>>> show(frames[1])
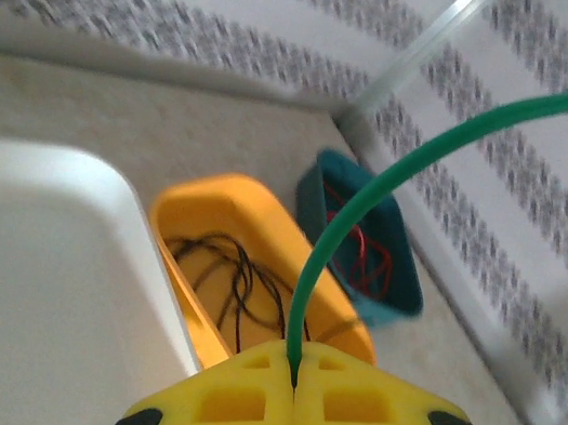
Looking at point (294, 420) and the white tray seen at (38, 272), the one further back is the white tray seen at (38, 272).
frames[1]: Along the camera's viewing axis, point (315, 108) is 81.3 cm out.
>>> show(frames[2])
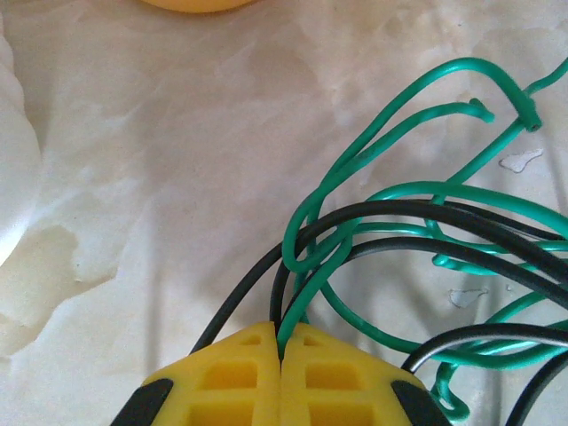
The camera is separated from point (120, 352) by 9.6 cm.
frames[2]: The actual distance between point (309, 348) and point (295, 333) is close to 0.8 cm.
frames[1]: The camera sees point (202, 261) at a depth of 42.4 cm.
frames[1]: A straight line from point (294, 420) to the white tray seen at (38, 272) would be 31.6 cm long.
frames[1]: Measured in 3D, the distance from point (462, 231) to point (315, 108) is 35.3 cm.
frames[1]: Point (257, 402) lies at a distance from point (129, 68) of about 53.4 cm.
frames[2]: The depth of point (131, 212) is 10.7 cm.
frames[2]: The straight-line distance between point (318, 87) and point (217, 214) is 5.8 cm.
